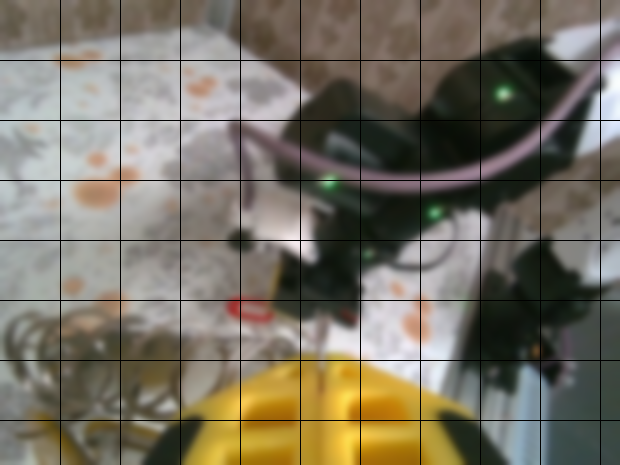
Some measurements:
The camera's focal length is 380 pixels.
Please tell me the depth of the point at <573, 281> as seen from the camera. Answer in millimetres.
395 mm
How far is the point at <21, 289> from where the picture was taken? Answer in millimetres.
321 mm
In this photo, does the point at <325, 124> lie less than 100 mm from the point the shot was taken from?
no
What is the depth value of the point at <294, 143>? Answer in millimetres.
227 mm
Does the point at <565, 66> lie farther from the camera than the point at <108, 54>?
no
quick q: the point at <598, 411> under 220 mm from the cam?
no
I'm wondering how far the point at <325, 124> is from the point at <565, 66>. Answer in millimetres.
140 mm
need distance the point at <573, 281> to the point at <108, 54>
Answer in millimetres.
712 mm
